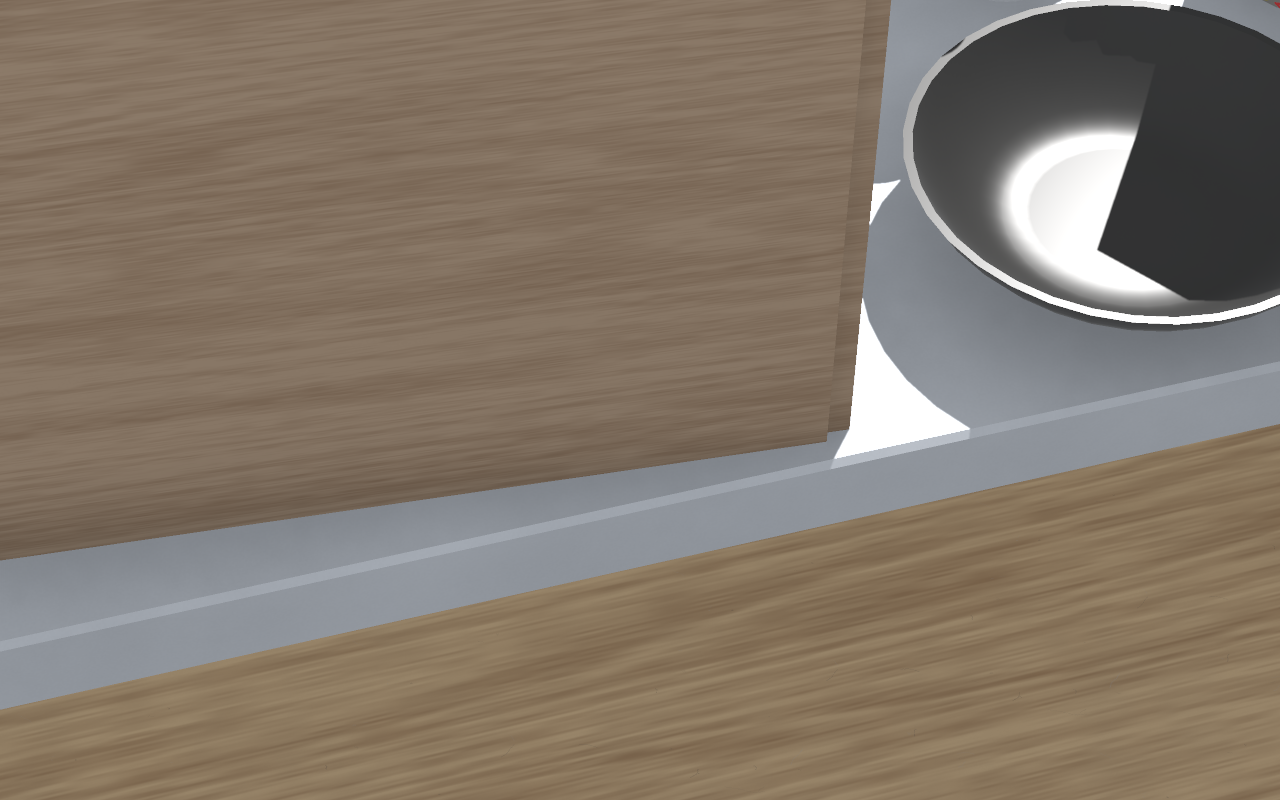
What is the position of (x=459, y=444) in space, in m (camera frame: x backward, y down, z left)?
(-0.869, 0.013, 0.052)

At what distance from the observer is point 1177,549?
1.801 metres

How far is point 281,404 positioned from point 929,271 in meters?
0.222

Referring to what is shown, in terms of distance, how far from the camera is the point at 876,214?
0.966m

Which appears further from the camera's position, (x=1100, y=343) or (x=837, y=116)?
(x=1100, y=343)

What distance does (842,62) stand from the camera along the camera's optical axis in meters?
0.790

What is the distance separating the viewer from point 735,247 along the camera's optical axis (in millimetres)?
833

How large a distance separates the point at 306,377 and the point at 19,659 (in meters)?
0.115

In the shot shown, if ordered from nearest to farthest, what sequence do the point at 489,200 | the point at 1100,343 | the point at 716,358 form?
the point at 489,200 < the point at 716,358 < the point at 1100,343

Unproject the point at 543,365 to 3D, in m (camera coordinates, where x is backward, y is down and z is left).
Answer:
(-0.852, -0.010, 0.027)

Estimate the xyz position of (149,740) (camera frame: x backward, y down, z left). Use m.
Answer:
(-1.698, 0.190, 0.274)

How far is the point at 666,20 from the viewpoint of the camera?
2.517ft

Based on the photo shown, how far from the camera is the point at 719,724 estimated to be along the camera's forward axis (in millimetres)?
1711

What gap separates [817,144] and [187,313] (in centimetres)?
17.3

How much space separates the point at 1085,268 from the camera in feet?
3.103

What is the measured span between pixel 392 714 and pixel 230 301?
926 mm

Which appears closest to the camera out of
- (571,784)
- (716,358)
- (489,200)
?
(489,200)

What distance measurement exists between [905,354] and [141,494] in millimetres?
235

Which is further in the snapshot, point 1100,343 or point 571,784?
point 571,784

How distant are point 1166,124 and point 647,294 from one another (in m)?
0.232

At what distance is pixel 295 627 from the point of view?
2.879 feet

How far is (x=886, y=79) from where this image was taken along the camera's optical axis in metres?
1.009
